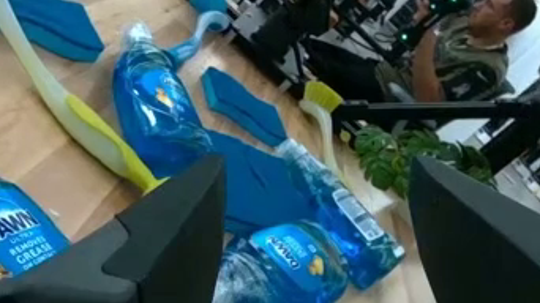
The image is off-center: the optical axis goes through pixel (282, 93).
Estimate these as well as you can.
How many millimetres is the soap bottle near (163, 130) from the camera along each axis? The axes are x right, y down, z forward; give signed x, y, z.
(-86, 26, 373)

